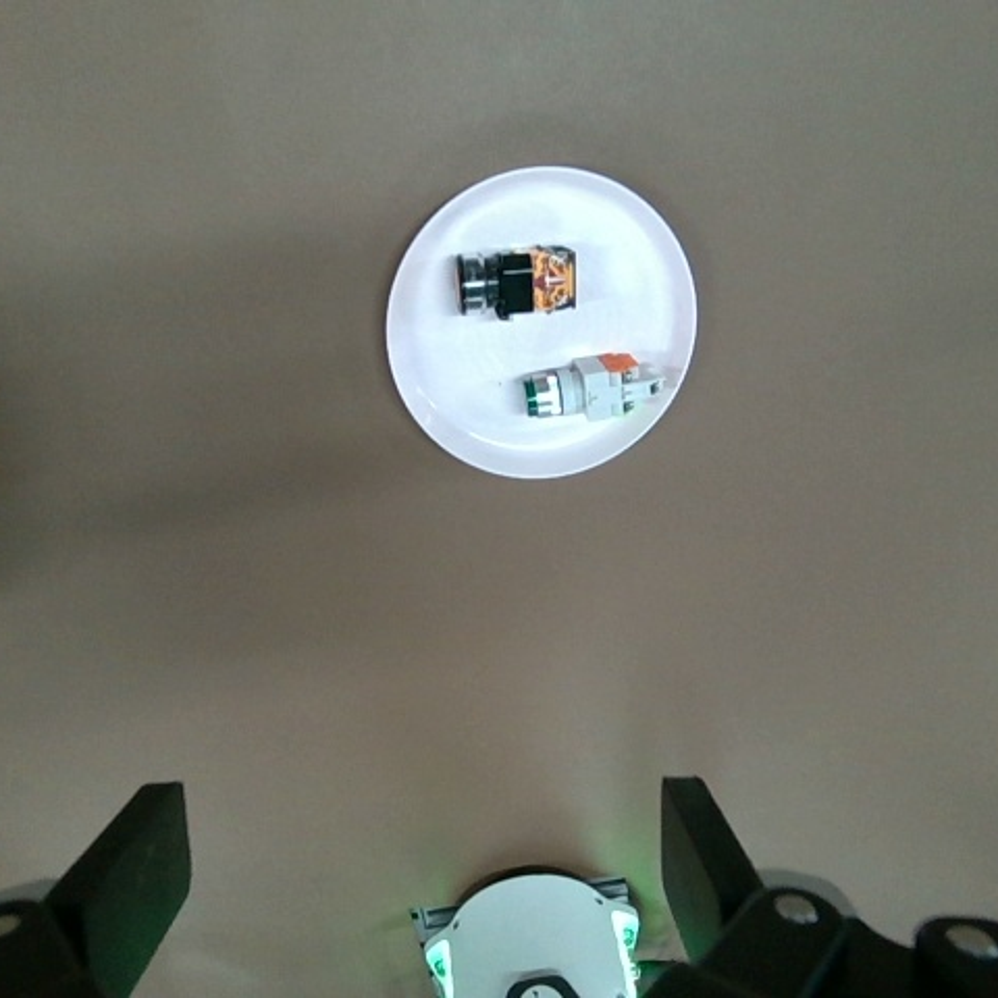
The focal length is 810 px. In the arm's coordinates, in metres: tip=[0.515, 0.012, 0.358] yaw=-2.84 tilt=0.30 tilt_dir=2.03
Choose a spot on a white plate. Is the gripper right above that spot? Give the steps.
White plate: pixel (460, 364)
Going straight down, the gripper lands at: (423, 367)
Offset right in the picture ≈ 0.023 m
Offset up in the picture ≈ 0.000 m
Picture right, in the arm's axes = (cos(yaw), sin(yaw)) = (cos(-2.84), sin(-2.84)) = (-0.955, -0.297)
Picture up, in the arm's axes = (-sin(yaw), cos(yaw)) = (0.297, -0.955)
Move = offset right · picture right + offset up · picture up = 0.023 · (-0.955, -0.297) + 0.000 · (0.297, -0.955) = (-0.022, -0.007) m
Target = tip + move = (0.515, 0.012) + (-0.022, -0.007) = (0.493, 0.005) m
Length of the move = √((-0.022)² + (-0.007)²) = 0.023 m
Lined up (within 0.02 m)? 0.023 ≥ 0.02, so no
